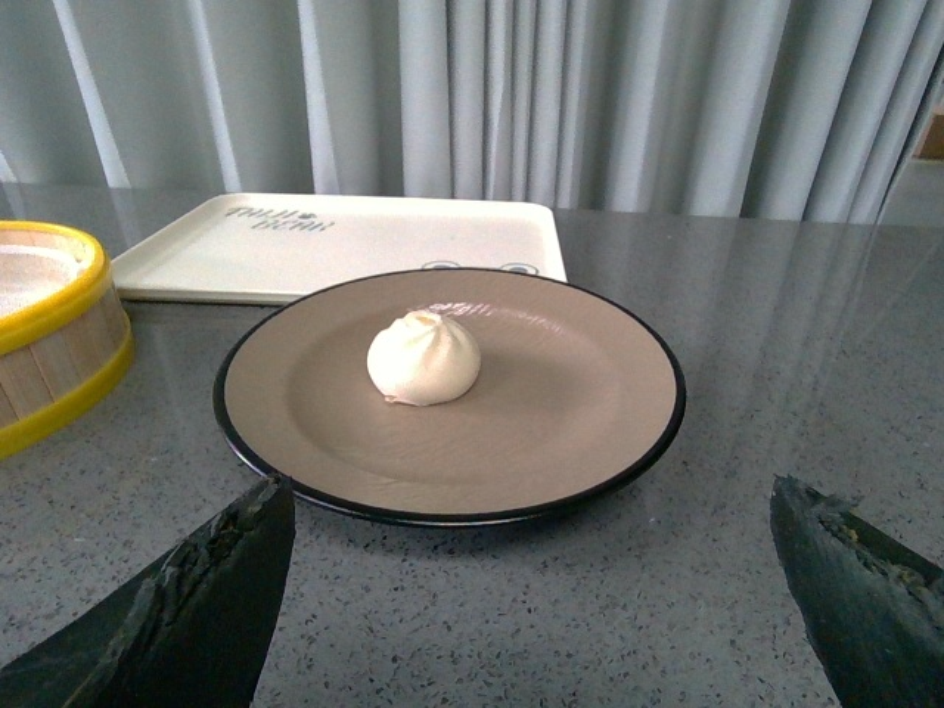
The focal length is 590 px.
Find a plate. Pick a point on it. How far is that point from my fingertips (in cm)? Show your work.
Where the fingertips would meet: at (518, 493), depth ~ 10.0 cm
Plate: at (575, 404), depth ~ 30.1 cm
Forward = object depth - fingertip depth = 30.1 - 10.0 = 20.1 cm
Right of the fingertips ~ 4.5 cm
Down from the fingertips ~ 0.0 cm
Total distance = sqrt(forward**2 + right**2 + down**2) = sqrt(20.1**2 + 4.5**2 + 0.0**2) = 20.6 cm
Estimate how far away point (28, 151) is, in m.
0.756
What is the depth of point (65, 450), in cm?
30.4
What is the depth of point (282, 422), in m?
0.262
